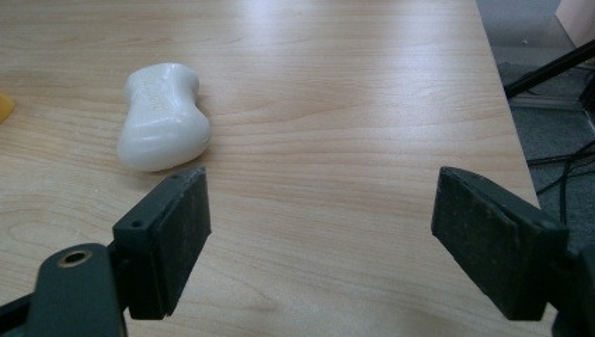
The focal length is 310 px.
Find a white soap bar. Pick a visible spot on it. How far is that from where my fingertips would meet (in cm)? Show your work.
Where the fingertips would meet: pixel (321, 186), depth ≈ 11.2 cm
White soap bar: pixel (166, 129), depth ≈ 16.1 cm
Ahead = object depth − fingertip depth = 16.1 − 11.2 = 4.9 cm
Right of the fingertips ≈ -7.8 cm
Down from the fingertips ≈ -2.7 cm
Distance = √(ahead² + right² + down²) = √(4.9² + (-7.8)² + (-2.7)²) = 9.6 cm
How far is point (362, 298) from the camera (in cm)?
11.7
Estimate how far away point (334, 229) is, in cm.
13.9
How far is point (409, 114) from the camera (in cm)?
18.8
